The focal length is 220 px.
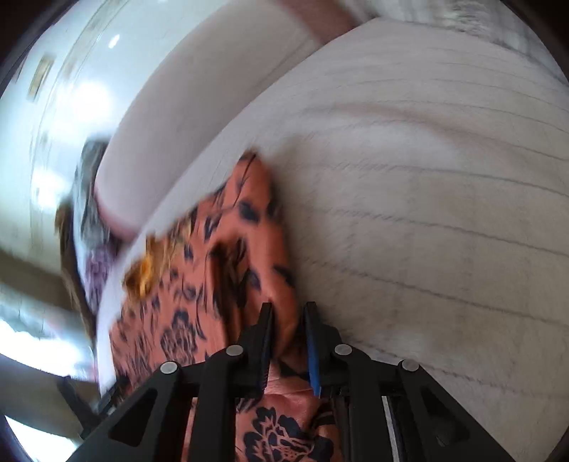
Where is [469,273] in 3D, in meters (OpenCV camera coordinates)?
(0.092, 0.013, 0.083)

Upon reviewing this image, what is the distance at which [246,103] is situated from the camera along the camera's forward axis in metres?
0.30

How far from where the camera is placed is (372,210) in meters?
0.13

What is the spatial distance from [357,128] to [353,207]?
0.08 metres

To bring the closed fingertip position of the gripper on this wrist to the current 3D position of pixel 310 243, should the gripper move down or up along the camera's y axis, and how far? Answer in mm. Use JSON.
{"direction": "up", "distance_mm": 40}

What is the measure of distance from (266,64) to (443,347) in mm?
393

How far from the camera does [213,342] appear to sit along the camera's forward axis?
13.7 centimetres

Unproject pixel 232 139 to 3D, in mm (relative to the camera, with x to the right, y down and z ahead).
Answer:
(-85, -166, 298)

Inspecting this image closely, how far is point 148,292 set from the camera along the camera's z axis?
0.26 metres

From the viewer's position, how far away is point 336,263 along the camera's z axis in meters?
0.13

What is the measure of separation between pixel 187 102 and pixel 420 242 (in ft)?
1.29

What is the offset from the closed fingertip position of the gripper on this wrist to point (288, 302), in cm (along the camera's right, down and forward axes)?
(-0.1, -0.7, -1.2)

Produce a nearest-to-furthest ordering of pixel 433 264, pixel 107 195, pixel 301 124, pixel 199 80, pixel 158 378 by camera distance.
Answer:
pixel 158 378 < pixel 433 264 < pixel 301 124 < pixel 199 80 < pixel 107 195

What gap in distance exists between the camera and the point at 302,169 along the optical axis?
0.18m

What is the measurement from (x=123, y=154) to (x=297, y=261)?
1.519 feet

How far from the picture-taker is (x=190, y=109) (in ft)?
0.97

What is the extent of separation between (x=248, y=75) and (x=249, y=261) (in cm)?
31.0

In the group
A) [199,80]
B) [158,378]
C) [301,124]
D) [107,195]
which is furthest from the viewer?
[107,195]

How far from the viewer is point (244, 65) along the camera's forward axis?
24.9 cm

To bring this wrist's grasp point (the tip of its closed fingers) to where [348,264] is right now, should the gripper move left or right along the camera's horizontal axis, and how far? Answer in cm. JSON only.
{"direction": "right", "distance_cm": 3.5}

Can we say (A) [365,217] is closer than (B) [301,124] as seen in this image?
Yes

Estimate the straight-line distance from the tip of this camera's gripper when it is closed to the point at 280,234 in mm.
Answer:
48

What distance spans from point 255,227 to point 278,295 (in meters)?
0.05

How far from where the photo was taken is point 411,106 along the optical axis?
130 millimetres

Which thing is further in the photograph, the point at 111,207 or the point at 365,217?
the point at 111,207

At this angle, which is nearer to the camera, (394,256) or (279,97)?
(394,256)

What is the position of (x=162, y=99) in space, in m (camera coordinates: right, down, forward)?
(-0.227, -0.269, 0.277)
